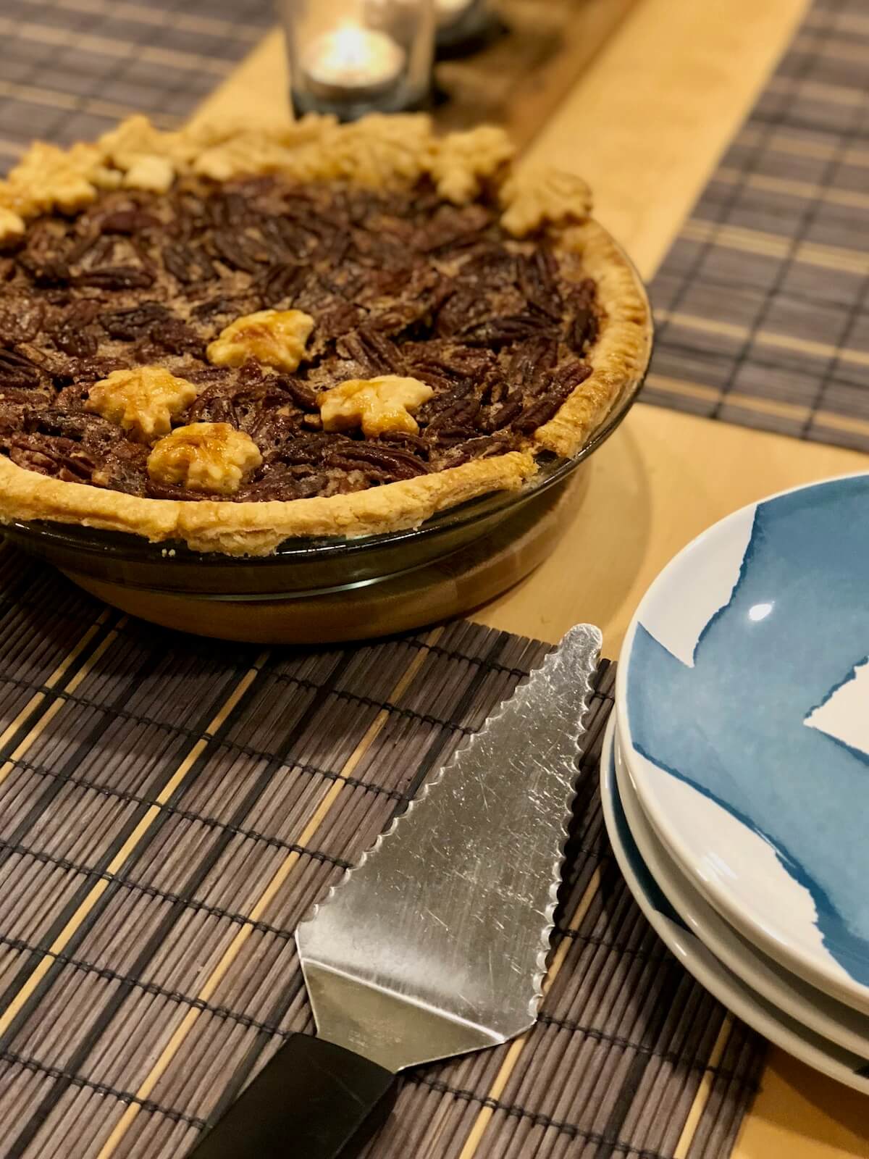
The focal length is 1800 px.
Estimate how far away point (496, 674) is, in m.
0.49
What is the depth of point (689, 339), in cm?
61.7
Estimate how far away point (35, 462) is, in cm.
47.9
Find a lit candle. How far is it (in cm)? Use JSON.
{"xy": [353, 63], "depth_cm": 68.9}
